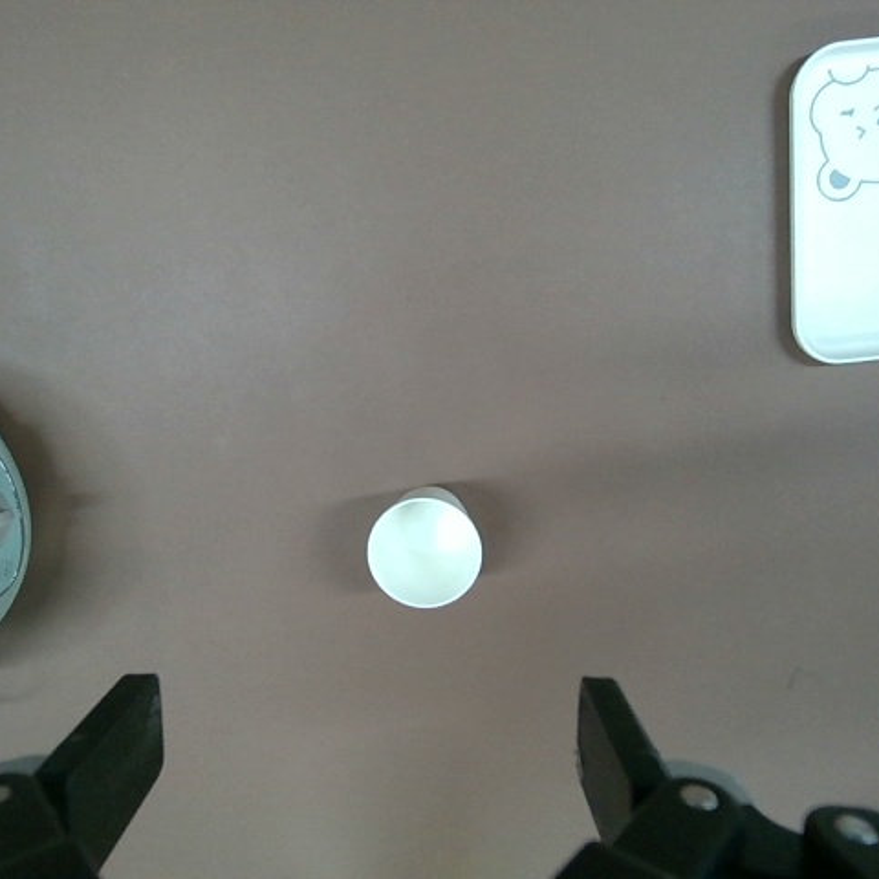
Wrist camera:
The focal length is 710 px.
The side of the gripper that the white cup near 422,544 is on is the right.
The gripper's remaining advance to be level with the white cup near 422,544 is 0.343 m.
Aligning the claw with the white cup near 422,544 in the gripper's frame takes 0.015 m to the right and 0.038 m down.
